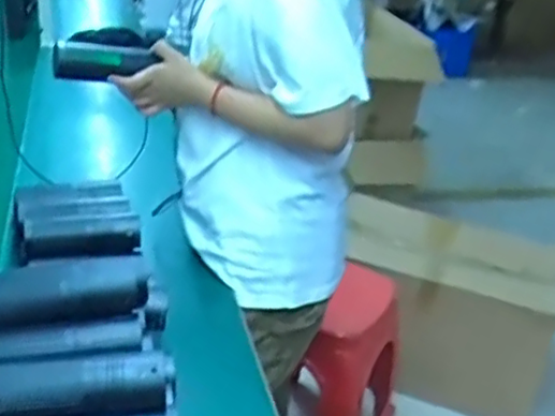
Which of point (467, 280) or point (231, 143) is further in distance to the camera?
point (467, 280)

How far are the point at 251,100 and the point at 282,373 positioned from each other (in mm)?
462

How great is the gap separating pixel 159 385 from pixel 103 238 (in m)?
0.41

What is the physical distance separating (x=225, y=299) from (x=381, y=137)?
75.42 inches

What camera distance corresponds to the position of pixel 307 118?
989 millimetres

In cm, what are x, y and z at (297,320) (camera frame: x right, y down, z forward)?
(3.2, 17.8, 111.2)

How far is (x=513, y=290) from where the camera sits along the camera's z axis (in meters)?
2.11

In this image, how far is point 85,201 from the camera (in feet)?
3.55

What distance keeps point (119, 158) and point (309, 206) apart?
162.5 centimetres

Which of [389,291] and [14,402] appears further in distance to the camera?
[389,291]

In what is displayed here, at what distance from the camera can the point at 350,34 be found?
935 millimetres

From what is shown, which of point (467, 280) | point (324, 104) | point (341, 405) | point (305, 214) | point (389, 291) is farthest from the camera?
point (467, 280)

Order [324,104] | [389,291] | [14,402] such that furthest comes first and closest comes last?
1. [389,291]
2. [324,104]
3. [14,402]

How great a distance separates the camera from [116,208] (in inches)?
41.43

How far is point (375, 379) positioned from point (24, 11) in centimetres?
177.2

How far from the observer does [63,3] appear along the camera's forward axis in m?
2.42

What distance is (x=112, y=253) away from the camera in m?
1.03

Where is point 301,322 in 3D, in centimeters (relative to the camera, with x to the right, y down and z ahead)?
(3.8, 18.2, 111.5)

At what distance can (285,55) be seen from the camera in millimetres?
992

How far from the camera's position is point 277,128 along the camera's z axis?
1024mm

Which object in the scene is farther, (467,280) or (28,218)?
(467,280)

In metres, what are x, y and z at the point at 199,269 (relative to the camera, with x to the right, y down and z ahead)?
(-0.127, 0.100, 1.137)

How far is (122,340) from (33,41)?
6.988 ft
